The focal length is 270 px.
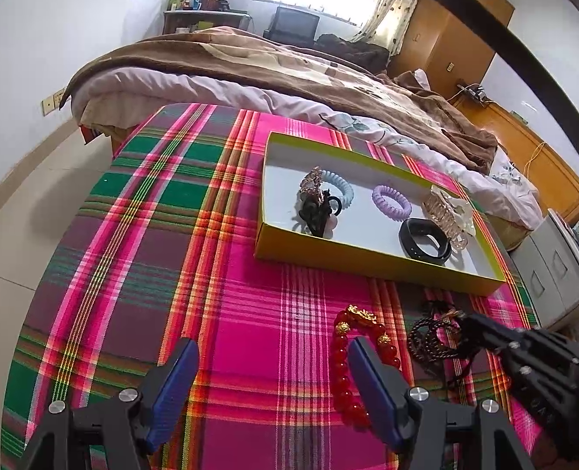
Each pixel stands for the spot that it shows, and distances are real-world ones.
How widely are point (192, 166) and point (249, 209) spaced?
0.08 meters

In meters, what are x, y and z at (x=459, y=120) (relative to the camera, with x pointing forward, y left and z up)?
(1.291, -1.042, 0.745)

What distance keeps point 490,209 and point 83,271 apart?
3.701 feet

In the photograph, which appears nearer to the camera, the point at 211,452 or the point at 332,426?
the point at 211,452

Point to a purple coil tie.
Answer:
(391, 197)

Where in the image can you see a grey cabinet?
[555,266]

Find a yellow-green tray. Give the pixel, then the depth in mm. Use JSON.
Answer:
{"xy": [365, 258], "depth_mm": 190}

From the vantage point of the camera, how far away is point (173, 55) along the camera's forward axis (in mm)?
609

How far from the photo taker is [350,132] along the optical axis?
0.65 meters

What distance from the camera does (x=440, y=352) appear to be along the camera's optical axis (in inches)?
6.78

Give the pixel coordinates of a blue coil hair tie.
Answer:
(341, 186)

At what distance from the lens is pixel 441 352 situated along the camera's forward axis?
0.17 metres

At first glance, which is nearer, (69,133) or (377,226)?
(377,226)

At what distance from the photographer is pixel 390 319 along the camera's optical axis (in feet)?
0.62

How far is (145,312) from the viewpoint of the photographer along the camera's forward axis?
0.14 meters

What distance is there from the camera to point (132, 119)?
0.56 m

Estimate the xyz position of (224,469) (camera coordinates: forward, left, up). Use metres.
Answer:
(0.092, 0.031, -0.116)

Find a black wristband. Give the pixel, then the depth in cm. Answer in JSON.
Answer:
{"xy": [425, 238], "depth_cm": 27.5}

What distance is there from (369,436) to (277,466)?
6.0 cm

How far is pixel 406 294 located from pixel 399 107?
4.063 ft

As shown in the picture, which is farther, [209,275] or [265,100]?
[265,100]

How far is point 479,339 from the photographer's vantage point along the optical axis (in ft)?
0.48

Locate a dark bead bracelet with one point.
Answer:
(430, 339)
